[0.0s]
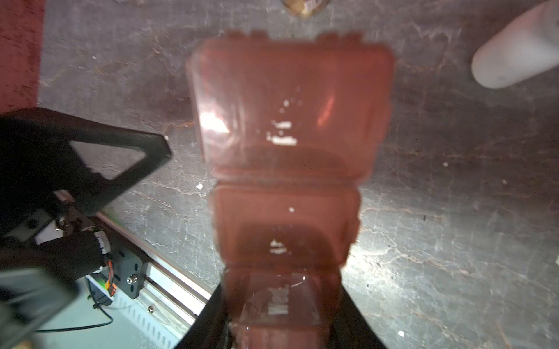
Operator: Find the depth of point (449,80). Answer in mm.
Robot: roughly 157 mm
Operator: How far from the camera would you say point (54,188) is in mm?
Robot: roughly 125 mm
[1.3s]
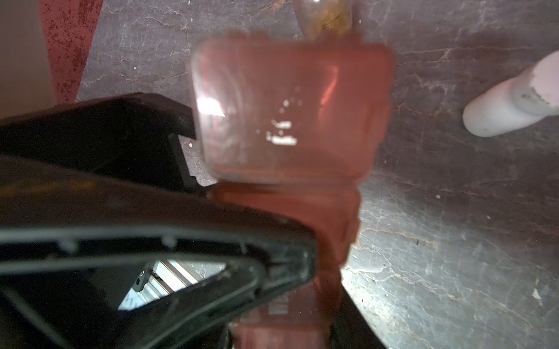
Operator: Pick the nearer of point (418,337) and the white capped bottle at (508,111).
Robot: the white capped bottle at (508,111)
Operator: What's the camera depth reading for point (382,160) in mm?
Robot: roughly 202 mm
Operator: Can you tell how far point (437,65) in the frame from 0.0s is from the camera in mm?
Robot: roughly 159 mm
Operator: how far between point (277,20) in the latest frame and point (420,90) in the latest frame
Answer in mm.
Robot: roughly 186 mm
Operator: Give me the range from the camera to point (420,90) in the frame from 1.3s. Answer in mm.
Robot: roughly 192 mm
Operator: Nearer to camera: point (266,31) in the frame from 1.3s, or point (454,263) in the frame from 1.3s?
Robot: point (454,263) in the frame from 1.3s
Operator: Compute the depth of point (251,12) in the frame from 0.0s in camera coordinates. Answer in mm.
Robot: roughly 212 mm
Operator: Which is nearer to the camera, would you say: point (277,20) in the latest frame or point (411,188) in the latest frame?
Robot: point (411,188) in the latest frame
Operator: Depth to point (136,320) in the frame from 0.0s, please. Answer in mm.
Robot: roughly 306 mm
